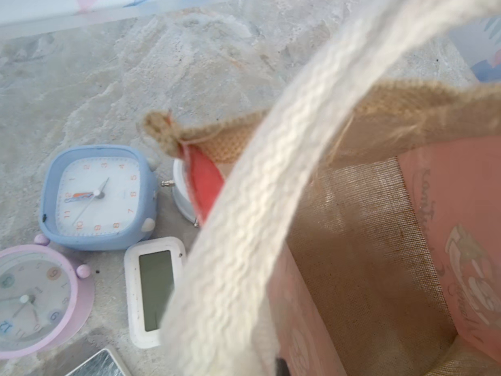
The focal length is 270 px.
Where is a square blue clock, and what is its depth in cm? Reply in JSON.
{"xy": [99, 200], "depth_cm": 25.5}
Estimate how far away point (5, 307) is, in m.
0.225
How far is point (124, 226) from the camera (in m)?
0.251
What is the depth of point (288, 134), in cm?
5.5
